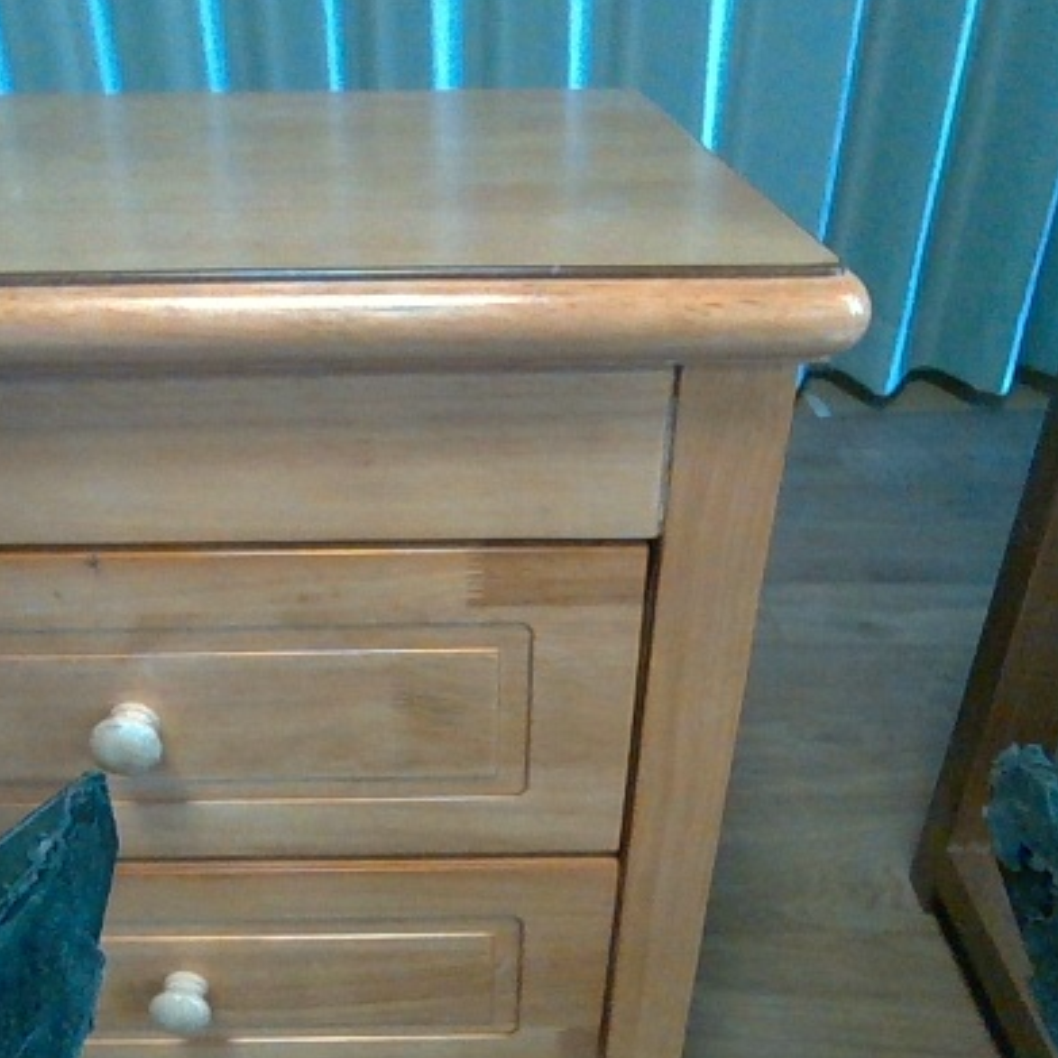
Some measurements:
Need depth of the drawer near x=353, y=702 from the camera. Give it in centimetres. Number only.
39.4

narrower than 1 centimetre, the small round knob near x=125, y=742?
No.

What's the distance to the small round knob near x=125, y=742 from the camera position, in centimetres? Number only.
37.9

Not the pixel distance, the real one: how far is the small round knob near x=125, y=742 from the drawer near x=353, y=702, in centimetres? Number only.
8.1

